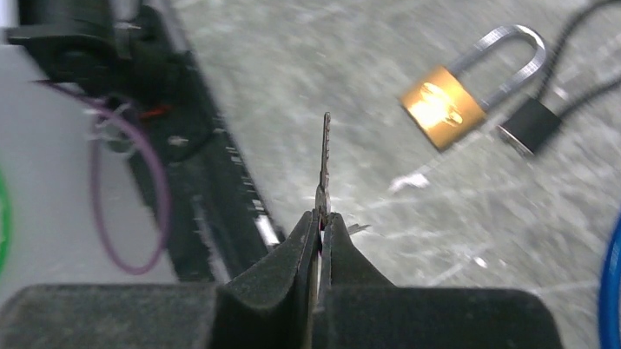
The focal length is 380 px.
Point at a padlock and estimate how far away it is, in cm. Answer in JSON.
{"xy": [446, 113], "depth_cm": 29.9}
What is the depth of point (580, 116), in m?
0.278
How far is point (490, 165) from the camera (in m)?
0.295
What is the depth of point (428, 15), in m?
0.333
